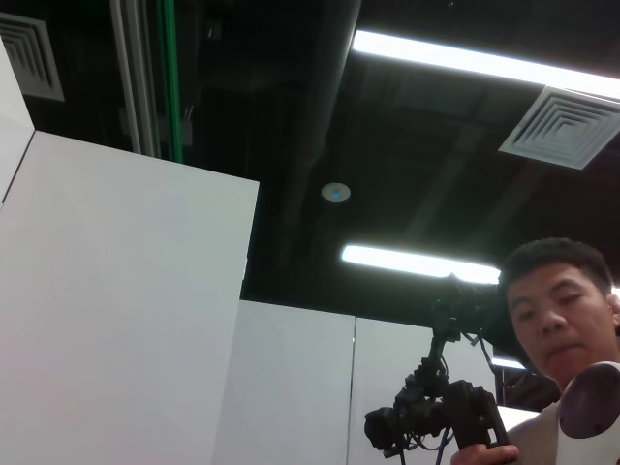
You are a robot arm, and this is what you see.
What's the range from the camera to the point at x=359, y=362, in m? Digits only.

1.57

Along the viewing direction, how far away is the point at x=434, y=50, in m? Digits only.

2.85

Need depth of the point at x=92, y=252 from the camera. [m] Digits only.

0.95

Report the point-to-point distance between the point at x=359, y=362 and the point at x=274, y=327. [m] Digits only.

0.24

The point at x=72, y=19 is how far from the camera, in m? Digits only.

2.88

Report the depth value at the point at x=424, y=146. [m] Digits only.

3.47

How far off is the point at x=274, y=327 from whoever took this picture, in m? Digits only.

1.58

